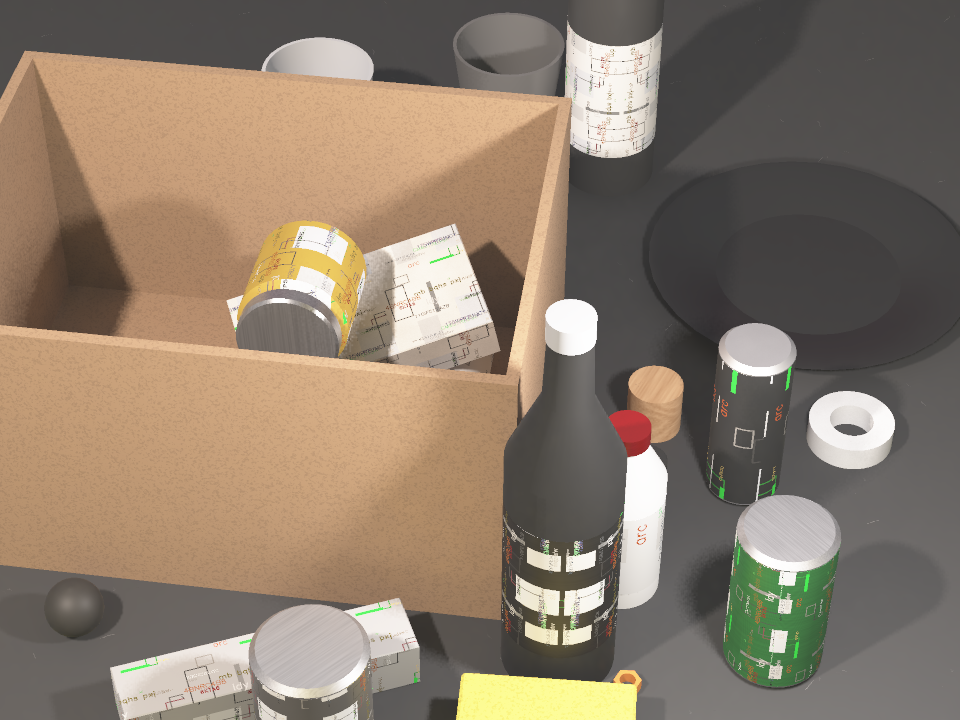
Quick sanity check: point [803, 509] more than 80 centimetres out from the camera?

yes

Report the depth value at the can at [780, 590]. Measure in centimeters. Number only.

140

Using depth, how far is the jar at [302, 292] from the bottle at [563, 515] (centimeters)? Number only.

26

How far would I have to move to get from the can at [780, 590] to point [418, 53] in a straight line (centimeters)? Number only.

77

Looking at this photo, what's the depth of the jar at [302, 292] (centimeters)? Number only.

148

